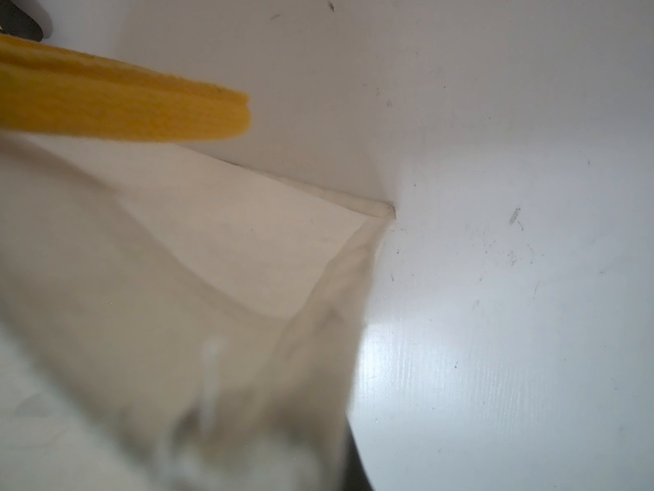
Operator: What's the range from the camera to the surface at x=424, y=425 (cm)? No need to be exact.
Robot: Roughly 26 centimeters
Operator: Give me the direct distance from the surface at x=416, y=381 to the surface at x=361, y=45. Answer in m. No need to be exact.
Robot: Roughly 0.28 meters
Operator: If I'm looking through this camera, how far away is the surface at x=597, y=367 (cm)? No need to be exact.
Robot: Roughly 24 centimeters
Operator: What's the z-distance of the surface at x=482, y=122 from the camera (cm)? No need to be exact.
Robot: Roughly 23 centimeters
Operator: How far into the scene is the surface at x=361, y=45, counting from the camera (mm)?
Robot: Roughly 242 millimeters
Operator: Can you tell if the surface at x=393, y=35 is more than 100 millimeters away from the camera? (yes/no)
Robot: Yes
